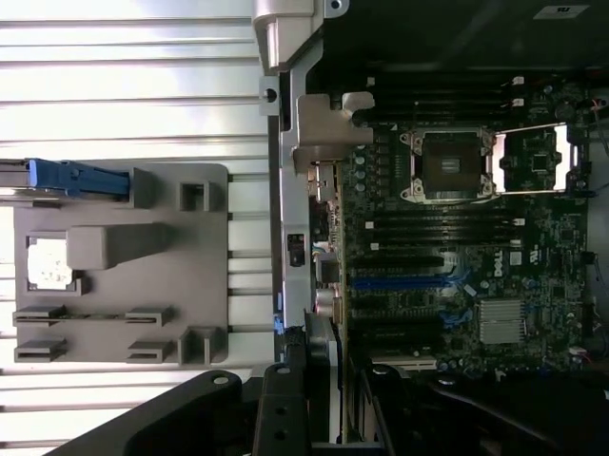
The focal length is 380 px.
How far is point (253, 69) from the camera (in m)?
0.380
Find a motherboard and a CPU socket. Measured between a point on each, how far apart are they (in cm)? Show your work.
Motherboard: at (463, 211), depth: about 37.1 cm
CPU socket: at (451, 159), depth: about 36.8 cm
Offset across the image: about 5.3 cm
Depth offset = 37.1 - 36.8 = 0.3 cm
Distance = sqrt(offset across the image^2 + depth offset^2) = sqrt(5.3^2 + 0.3^2) = 5.3 cm
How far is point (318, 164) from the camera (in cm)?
14.9
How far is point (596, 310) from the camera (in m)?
0.382
